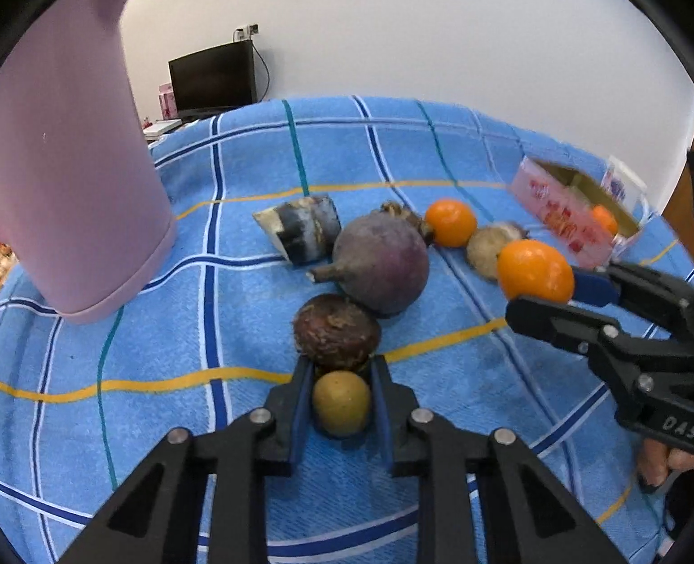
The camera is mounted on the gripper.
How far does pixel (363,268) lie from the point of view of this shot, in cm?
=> about 12.2 cm
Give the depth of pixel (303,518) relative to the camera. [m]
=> about 0.072 m
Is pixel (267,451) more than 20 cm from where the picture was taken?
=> no
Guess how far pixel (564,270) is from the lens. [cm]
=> about 9.6 cm
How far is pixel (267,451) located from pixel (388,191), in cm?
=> about 22.0 cm
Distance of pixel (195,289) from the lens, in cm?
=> about 13.8 cm
